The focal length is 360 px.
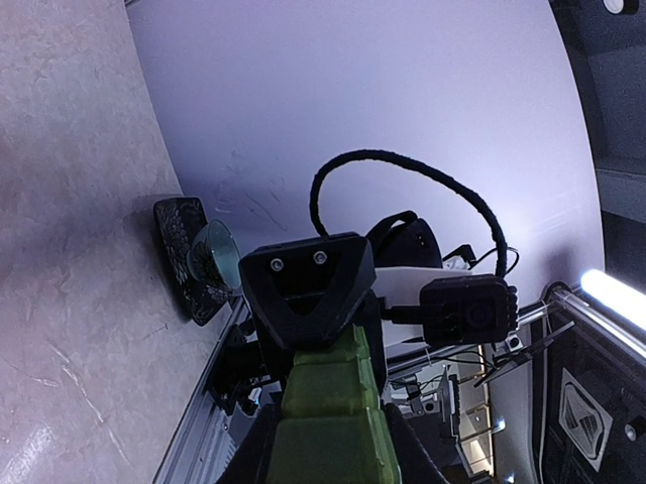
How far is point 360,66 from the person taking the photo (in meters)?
0.654

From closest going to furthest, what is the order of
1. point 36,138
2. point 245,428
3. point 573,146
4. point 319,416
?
point 319,416 → point 36,138 → point 245,428 → point 573,146

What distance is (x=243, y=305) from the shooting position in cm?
76.1

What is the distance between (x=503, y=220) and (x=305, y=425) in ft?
2.585

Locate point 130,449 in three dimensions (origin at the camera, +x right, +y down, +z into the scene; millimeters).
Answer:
(-188, 201, 272)

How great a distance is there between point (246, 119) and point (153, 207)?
12.24 inches

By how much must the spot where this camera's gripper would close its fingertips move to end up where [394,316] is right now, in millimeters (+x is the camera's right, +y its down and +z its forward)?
(46, -1, 140)

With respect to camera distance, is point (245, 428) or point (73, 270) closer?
point (73, 270)

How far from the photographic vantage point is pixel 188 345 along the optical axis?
471mm

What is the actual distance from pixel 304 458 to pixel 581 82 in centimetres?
271.3

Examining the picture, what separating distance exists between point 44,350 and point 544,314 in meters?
0.984

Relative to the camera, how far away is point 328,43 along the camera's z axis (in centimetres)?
64.2

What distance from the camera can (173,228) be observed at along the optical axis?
513mm

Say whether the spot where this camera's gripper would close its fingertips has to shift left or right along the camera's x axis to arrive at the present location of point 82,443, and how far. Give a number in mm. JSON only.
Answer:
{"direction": "left", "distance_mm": 204}

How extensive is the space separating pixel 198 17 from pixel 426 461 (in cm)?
81.5

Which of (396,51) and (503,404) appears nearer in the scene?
(396,51)

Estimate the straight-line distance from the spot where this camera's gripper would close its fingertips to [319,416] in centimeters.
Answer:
2.3

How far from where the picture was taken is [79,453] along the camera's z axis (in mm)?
209

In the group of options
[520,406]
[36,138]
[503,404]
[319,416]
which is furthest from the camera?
[503,404]

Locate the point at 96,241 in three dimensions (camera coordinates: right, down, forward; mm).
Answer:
(-253, -1, 341)

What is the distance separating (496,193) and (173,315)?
678 millimetres

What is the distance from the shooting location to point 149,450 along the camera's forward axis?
29.7 centimetres

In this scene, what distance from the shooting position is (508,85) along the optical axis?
2.164ft

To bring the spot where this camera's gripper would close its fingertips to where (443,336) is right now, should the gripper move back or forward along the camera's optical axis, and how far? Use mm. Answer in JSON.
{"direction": "forward", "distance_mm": 138}

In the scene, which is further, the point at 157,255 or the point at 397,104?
the point at 397,104

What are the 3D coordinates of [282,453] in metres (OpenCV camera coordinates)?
(-0.008, 0.042, 0.063)

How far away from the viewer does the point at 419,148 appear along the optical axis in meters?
0.698
